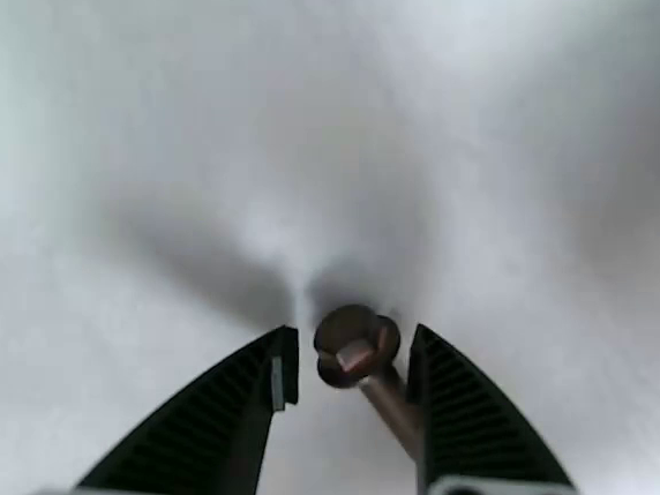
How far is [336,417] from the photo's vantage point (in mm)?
140

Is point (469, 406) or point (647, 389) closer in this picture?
point (469, 406)

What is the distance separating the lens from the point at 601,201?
12.8 centimetres

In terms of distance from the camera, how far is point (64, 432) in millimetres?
130

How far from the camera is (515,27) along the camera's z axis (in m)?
0.11

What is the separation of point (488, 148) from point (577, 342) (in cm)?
6.1

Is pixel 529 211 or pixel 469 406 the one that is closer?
pixel 469 406

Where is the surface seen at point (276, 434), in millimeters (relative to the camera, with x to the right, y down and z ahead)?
(-14, 50, 139)

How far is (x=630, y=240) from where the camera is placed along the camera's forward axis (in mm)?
133

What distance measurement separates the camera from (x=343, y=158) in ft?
0.38

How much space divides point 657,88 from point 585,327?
6.1cm

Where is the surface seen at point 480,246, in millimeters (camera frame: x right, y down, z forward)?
(37, 0, 128)

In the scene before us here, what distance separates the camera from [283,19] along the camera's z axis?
10.4 centimetres

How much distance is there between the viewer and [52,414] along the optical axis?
0.421 feet

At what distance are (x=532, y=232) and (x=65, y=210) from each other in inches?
4.23

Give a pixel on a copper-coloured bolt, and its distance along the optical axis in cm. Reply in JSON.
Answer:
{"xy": [357, 345], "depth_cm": 12.1}

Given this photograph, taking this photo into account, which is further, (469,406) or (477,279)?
(477,279)

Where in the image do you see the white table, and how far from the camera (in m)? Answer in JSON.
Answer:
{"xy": [299, 117], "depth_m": 0.111}

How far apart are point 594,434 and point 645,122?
0.295 feet
